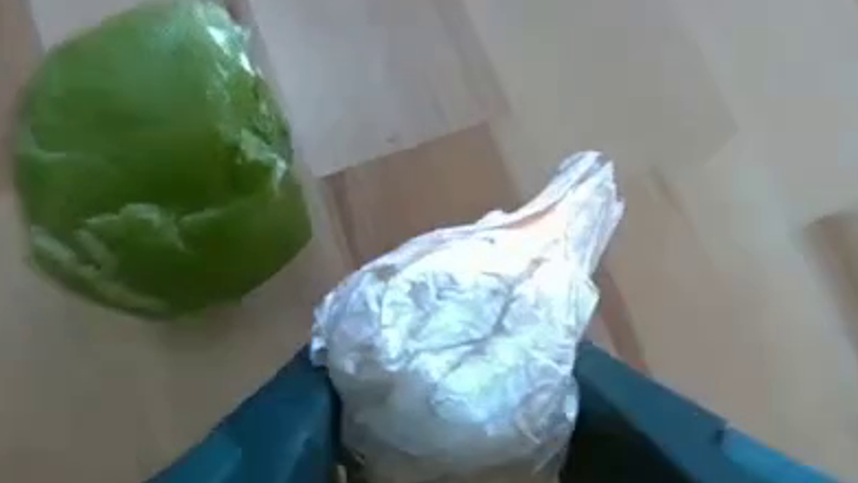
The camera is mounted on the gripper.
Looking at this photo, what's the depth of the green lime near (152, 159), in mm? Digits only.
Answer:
101
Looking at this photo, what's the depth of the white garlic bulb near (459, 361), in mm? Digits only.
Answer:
88
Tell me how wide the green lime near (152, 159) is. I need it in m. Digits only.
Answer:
0.041
